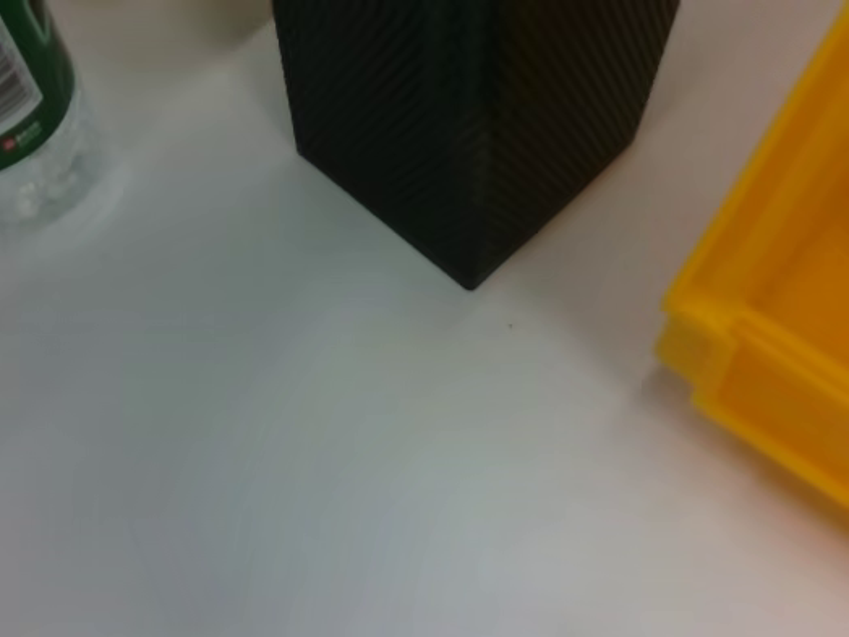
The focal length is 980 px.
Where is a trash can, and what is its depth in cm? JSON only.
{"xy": [462, 117], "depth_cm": 20.9}
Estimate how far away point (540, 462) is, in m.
0.251
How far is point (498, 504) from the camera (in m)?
0.248
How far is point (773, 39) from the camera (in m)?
0.298
